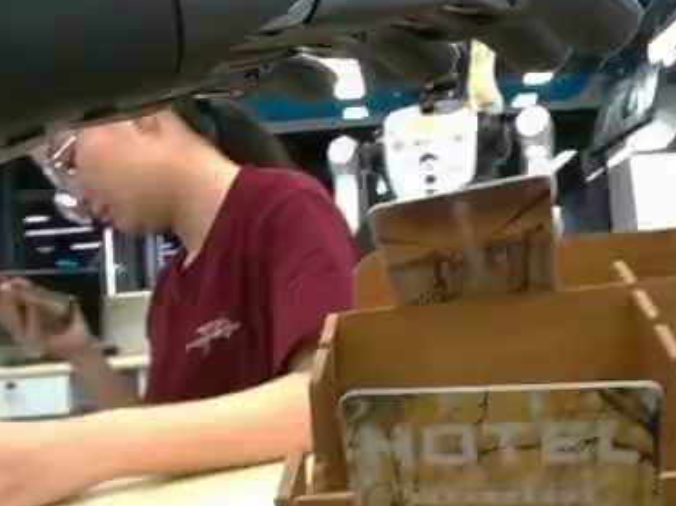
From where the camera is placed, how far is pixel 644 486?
0.402 ft

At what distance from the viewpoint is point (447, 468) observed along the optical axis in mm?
128

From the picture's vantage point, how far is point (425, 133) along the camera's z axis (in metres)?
1.91

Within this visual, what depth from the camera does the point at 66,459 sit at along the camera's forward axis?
0.54 meters

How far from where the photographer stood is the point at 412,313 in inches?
9.41

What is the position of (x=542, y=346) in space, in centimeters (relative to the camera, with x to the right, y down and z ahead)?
(6.2, 2.8, 23.6)

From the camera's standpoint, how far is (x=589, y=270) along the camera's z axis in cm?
26.1

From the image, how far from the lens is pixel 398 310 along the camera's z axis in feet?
0.79

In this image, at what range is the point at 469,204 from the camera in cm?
21.7

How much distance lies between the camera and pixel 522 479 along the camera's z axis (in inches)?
4.96
